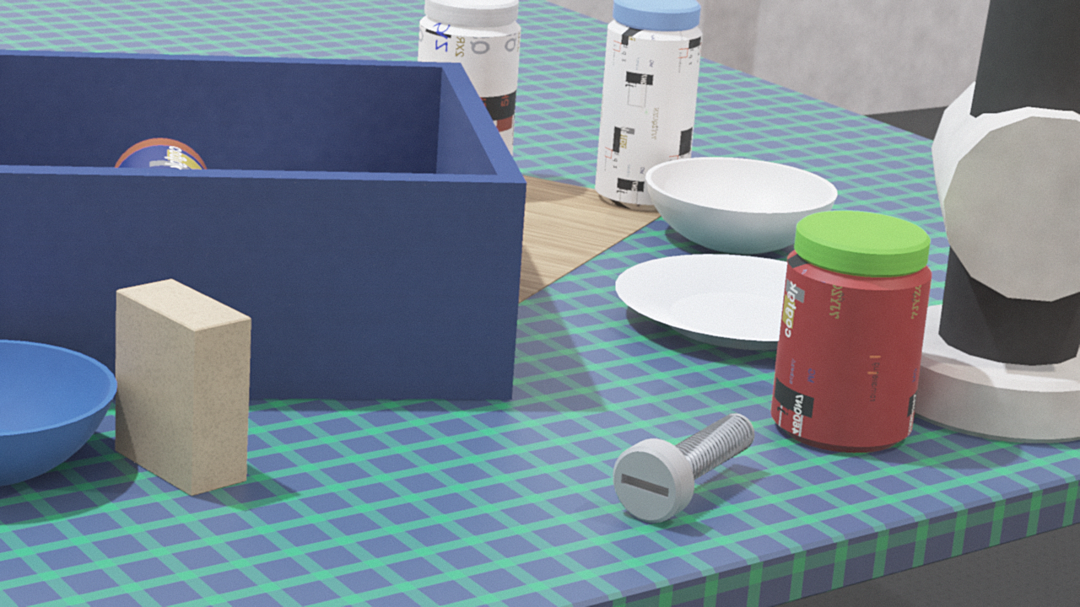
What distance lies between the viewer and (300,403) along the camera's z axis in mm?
1213

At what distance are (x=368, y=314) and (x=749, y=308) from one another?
28.4 cm

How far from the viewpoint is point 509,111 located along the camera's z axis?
1.561 meters

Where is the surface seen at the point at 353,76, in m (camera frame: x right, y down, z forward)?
(-0.113, -0.138, 1.416)

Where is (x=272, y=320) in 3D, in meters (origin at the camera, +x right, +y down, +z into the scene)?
(-0.138, 0.009, 1.199)

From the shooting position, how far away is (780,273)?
56.35 inches

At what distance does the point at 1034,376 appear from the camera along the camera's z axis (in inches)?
48.26

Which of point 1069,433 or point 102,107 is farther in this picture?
point 102,107

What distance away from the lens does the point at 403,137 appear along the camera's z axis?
4.706 feet

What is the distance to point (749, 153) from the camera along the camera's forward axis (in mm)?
1746

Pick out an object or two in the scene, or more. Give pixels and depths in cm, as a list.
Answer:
- plate (710, 298): 140.8 cm
- box (182, 385): 108.2 cm

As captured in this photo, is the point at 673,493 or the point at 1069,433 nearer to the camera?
the point at 673,493

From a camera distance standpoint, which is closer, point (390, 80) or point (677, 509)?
point (677, 509)

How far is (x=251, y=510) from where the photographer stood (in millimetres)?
1084

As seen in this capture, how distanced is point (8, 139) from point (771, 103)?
71.7 centimetres

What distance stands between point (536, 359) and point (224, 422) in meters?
0.253

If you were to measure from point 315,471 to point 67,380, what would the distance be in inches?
5.18

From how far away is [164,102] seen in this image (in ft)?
4.602
